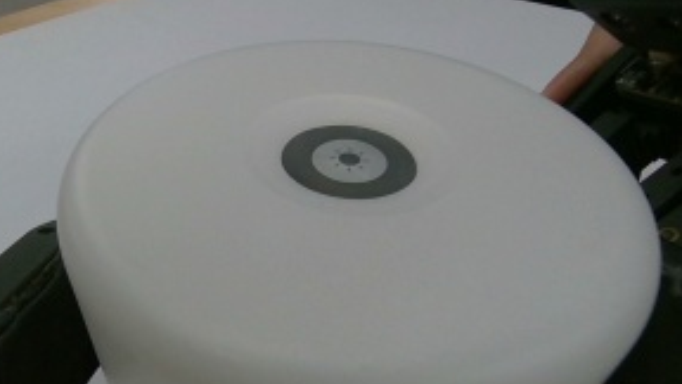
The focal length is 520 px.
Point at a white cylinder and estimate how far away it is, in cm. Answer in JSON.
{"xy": [365, 325], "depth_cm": 4.9}
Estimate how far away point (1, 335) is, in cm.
6.6
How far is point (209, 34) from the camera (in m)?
0.404
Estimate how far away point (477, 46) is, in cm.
39.4
